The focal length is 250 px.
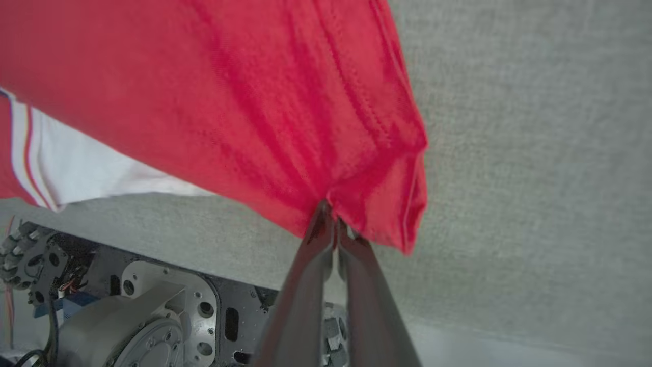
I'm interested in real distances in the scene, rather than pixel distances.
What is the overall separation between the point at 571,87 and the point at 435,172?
0.162 feet

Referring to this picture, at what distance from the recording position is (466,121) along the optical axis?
0.085m

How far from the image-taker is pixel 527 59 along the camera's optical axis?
0.256 feet

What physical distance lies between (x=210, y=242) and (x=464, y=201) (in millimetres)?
117

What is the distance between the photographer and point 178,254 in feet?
0.433

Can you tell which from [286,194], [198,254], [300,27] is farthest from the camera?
[198,254]

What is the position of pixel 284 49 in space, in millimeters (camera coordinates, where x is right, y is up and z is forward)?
(-14, 45, 85)

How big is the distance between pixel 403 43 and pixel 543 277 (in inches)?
4.03

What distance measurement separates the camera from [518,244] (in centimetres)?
9.3

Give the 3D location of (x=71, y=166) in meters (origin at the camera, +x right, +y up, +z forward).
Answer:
(-0.133, 0.008, 0.126)

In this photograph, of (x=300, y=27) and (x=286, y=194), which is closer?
(x=300, y=27)

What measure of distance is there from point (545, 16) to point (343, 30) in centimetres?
6.2

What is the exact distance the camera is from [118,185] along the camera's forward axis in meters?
0.123

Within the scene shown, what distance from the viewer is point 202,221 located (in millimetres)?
122

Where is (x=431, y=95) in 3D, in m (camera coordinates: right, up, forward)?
(0.036, 0.029, 0.084)

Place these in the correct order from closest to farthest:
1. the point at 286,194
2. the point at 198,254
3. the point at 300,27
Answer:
1. the point at 300,27
2. the point at 286,194
3. the point at 198,254

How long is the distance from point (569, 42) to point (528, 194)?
51mm

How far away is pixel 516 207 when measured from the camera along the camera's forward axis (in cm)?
9.0

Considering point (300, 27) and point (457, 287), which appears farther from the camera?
point (457, 287)

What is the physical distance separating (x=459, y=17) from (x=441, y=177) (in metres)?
0.053

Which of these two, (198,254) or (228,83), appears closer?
(228,83)

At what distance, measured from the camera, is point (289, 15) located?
8.1cm

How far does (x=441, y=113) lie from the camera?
85mm
